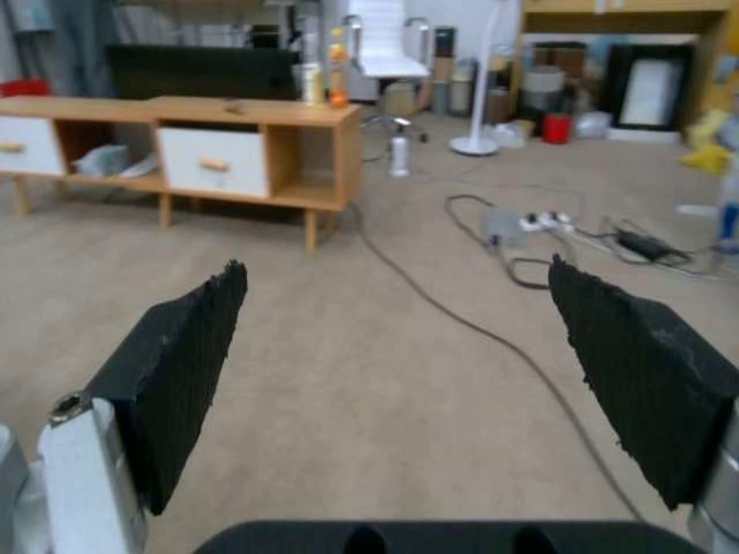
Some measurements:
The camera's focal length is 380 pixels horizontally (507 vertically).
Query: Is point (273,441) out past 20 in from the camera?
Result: Yes
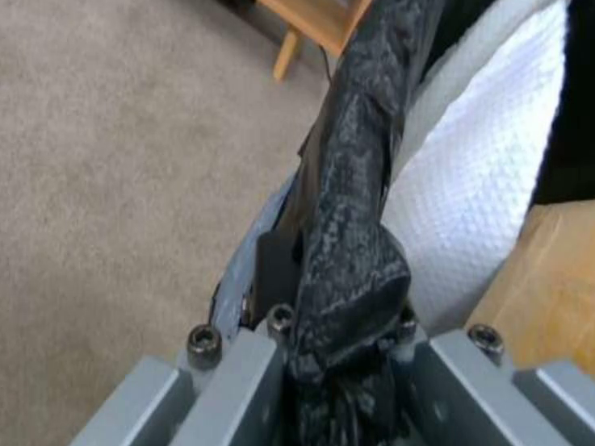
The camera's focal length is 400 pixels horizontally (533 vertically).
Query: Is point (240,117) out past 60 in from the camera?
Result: No
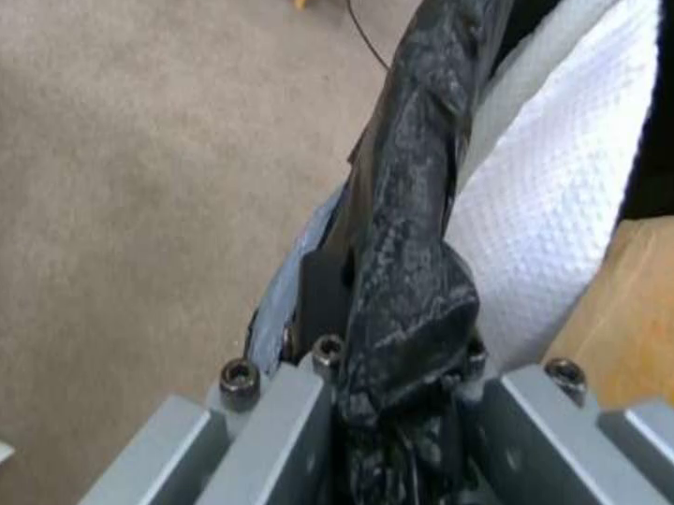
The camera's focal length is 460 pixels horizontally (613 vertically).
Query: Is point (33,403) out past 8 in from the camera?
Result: Yes
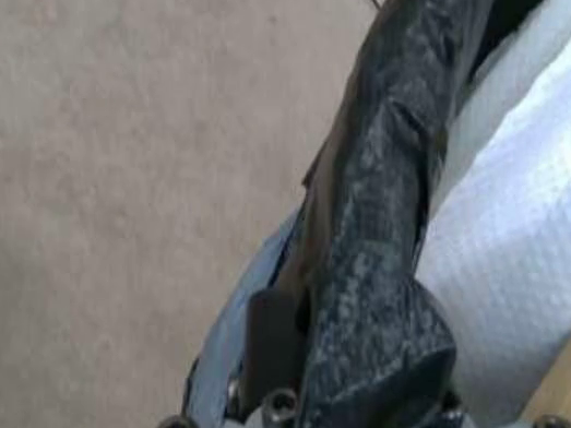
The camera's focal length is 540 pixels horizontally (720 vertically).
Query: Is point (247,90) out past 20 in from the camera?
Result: Yes
